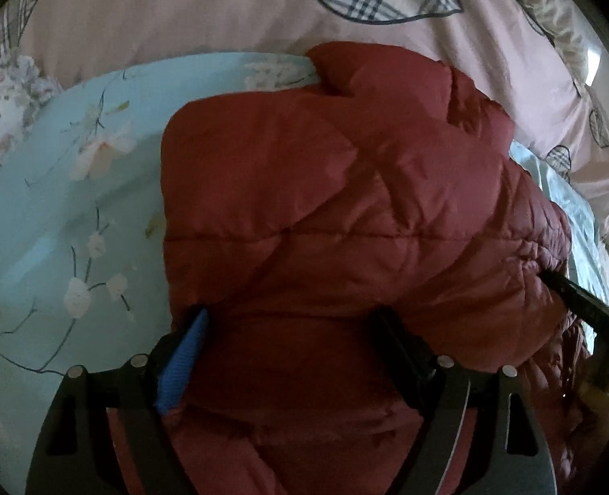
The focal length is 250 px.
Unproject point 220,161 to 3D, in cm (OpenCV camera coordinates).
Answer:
(-3.6, -3.6, 9.7)

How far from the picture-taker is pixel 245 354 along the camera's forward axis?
96 mm

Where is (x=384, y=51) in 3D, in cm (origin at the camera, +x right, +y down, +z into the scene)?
(7.5, -17.7, 16.6)

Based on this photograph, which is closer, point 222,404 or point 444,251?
point 222,404

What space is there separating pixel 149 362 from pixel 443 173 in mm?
145

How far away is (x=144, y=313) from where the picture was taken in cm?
12.9

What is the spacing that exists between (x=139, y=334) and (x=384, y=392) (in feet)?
0.458

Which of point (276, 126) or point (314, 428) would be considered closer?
point (314, 428)

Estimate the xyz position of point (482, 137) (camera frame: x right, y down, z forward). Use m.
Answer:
(0.191, -0.114, 0.195)

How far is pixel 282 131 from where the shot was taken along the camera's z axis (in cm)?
10.3

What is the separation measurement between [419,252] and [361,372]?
0.058m

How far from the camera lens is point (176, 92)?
0.189m

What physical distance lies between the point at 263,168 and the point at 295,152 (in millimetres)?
15

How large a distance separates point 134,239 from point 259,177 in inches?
4.60

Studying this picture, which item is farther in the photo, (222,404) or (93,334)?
(93,334)

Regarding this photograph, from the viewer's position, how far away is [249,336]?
10.0 centimetres

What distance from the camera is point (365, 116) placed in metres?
0.106

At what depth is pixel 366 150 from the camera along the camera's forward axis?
10.2cm

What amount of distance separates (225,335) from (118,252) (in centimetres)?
11.0

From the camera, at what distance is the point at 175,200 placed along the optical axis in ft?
0.324

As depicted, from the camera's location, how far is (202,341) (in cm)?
9.7
